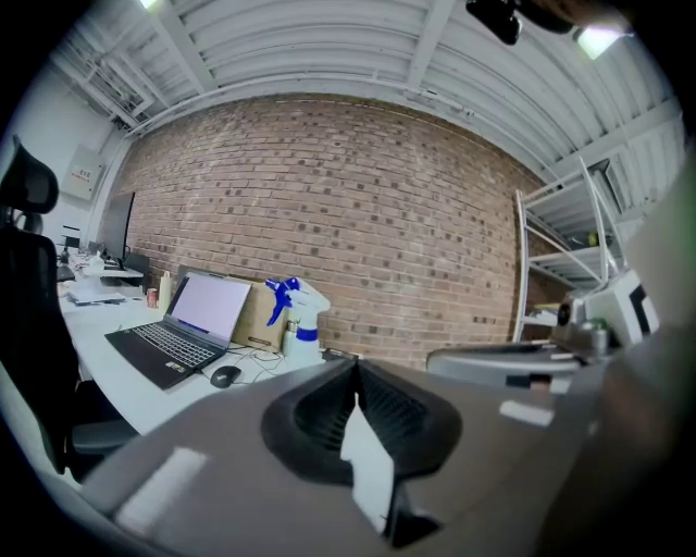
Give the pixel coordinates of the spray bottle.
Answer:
(301, 320)

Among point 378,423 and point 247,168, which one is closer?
point 378,423

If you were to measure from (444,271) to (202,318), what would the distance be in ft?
3.72

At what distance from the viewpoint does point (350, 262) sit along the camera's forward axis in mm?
809

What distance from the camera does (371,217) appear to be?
826 mm

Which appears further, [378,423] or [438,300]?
[438,300]

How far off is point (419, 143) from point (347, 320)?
3.996 ft

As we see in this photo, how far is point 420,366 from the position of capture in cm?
80.7

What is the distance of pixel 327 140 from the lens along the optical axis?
0.82 metres

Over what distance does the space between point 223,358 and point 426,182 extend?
1.27 meters

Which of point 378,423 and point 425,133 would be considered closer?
point 378,423

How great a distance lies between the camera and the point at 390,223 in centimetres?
83.2

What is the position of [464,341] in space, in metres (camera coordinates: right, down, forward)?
(0.703, 0.378, 0.844)

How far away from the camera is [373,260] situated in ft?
2.68

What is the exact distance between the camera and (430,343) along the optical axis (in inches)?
32.34

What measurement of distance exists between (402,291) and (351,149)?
876mm

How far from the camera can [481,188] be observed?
89.0cm

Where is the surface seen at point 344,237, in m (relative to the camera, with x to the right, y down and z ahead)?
(-0.026, -0.209, 0.812)
